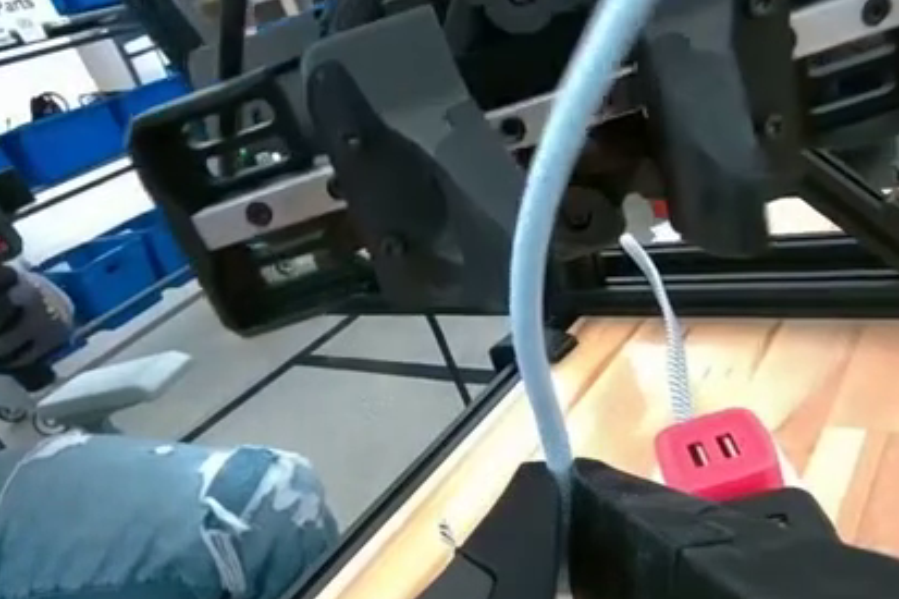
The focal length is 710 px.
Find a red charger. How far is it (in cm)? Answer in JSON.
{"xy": [715, 451], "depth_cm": 21.4}
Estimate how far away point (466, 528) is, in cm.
34.4
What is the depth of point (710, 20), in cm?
12.6
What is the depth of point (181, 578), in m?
0.66
